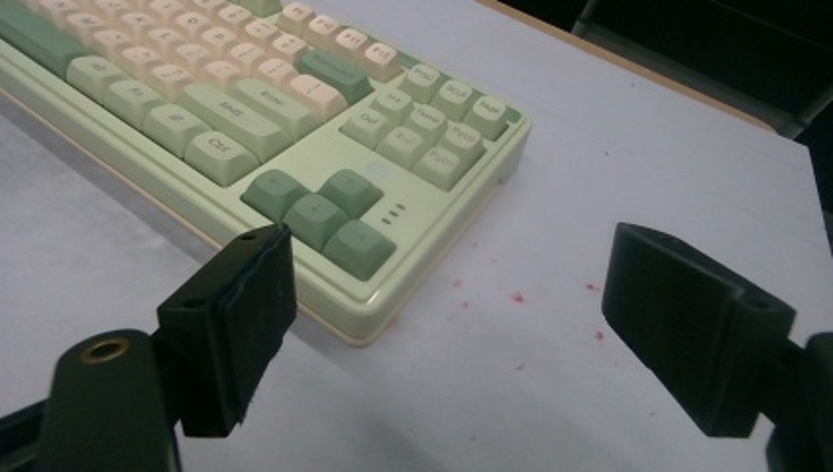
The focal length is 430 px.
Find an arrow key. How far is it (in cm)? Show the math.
Position in the image: (319, 217)
Opposite edges: (297, 237), (330, 202)
Apparent size = sqrt((330 - 297)^2 + (237 - 202)^2) = 48 px
True size ≈ 1.6 cm
Depth = focal length * true size / apparent size = 430 * 1.6 / 48 = 14.3 cm
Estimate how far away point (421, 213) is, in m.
0.168
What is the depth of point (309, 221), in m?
0.147
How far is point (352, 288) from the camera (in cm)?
14.1
